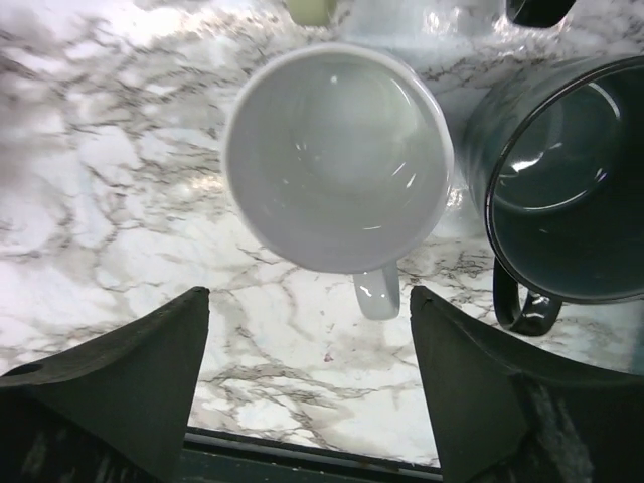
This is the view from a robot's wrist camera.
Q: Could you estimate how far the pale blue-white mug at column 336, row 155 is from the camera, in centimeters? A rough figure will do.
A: ~23cm
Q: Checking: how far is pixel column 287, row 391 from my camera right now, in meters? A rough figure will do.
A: ~0.33m
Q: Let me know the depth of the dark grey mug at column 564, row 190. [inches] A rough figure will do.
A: ~8in
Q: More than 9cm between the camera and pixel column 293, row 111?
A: yep
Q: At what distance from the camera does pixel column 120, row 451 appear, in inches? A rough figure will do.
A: ~3in
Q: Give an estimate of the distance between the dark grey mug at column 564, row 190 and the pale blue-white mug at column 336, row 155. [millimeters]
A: ~127mm
